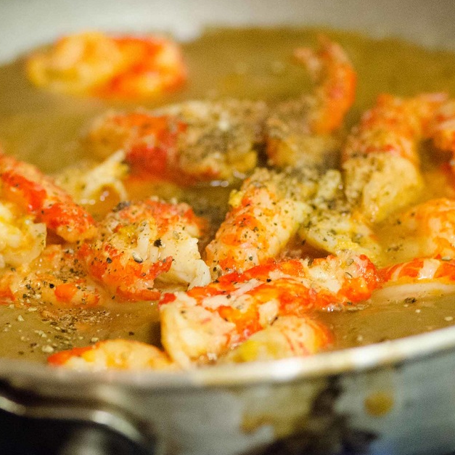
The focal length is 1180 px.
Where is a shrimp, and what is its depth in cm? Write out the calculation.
Pixel: (257, 303)
Edges: (162, 334), (372, 265)
Size in the image = √((372 - 162)² + (334 - 265)²) = 221 px
Physical size ≈ 5.0 cm
Distance = focal length · physical size / size in the image = 1180 · 5.0 / 221 = 26.7 cm
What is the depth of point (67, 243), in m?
0.30
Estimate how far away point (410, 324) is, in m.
0.27
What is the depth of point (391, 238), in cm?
30.4
